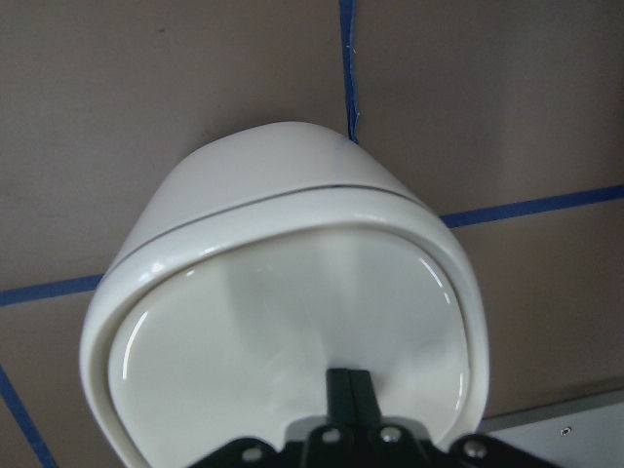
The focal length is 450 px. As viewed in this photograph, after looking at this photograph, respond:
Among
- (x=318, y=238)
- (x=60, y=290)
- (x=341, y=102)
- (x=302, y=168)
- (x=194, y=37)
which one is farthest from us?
(x=60, y=290)

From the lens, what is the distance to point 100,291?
0.445ft

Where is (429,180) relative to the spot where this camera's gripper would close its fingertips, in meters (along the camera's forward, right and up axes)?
(0.113, 0.057, 0.090)

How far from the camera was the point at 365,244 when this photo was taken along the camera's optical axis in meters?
0.134

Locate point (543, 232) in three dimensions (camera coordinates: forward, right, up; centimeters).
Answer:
(30.1, 15.1, -0.1)

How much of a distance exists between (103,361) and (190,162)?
0.349 ft

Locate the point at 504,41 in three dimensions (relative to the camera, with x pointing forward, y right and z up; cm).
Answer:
(24.2, 10.0, 10.2)

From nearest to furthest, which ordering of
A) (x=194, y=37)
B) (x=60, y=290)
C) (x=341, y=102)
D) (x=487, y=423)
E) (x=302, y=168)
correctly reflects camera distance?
(x=302, y=168), (x=194, y=37), (x=341, y=102), (x=60, y=290), (x=487, y=423)

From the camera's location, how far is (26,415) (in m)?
0.305

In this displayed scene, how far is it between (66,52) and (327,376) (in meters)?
0.192

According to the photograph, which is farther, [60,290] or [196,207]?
[60,290]

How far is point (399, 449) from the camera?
10.7 centimetres

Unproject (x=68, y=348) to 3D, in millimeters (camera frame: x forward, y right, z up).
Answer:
(287, -159, -75)

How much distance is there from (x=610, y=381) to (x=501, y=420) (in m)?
0.099

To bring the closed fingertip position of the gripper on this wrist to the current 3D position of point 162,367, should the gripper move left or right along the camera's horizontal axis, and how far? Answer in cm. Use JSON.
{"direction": "left", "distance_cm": 5.9}

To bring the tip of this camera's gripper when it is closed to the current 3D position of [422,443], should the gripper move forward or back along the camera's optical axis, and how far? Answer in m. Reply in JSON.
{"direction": "back", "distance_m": 0.043}

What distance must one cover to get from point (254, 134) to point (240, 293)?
0.365 feet

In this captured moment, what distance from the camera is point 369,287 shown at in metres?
0.140

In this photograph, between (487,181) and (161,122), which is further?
(487,181)

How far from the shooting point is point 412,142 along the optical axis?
260 millimetres

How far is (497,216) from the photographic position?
0.290 m

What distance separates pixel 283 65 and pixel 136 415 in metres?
0.173

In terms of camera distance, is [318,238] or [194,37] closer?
[318,238]

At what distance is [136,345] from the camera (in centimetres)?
13.6

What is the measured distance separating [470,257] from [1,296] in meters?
0.292

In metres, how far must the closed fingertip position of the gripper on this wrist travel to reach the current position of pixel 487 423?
0.273

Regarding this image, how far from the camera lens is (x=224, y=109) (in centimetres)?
23.6
